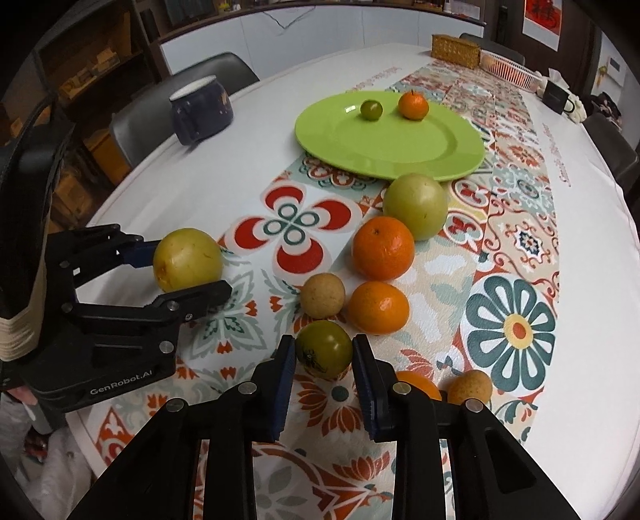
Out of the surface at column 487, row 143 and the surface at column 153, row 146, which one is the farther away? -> the surface at column 153, row 146
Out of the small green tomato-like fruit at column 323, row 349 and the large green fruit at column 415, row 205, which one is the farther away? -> the large green fruit
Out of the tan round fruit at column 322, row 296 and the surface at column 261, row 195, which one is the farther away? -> the surface at column 261, row 195
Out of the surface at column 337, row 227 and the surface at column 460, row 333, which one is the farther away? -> the surface at column 337, row 227
